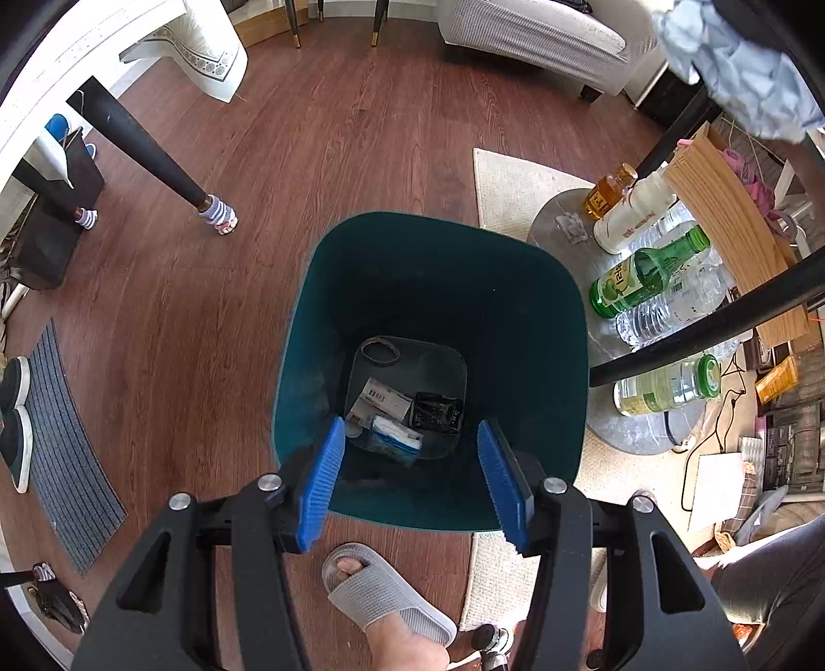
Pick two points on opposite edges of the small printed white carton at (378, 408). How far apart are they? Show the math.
Real span: about 7.5 cm
Edge pixels: (358, 397), (402, 422)
Span in pixels = sqrt((402 - 358)^2 + (422 - 397)^2) = 51 px
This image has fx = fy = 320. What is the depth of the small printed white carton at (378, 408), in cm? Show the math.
Depth = focal length * real span / span in pixels = 320 * 7.5 / 51 = 47.1 cm
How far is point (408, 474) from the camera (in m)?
0.420
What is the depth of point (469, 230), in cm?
23.8
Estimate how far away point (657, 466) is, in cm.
49.8
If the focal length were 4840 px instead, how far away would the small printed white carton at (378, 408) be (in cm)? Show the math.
Depth = focal length * real span / span in pixels = 4840 * 7.5 / 51 = 711.8 cm
